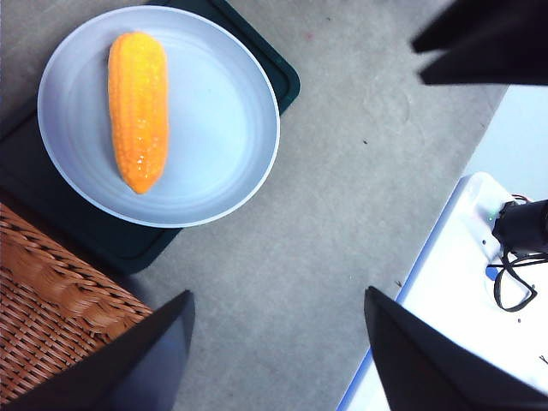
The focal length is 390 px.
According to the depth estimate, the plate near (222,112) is 383 millimeters from the camera.
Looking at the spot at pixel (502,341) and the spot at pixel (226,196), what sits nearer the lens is the spot at pixel (226,196).
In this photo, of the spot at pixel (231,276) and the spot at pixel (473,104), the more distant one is the spot at pixel (473,104).
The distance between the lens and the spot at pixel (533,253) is 456 millimeters.
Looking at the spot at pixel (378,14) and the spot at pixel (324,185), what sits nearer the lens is the spot at pixel (324,185).
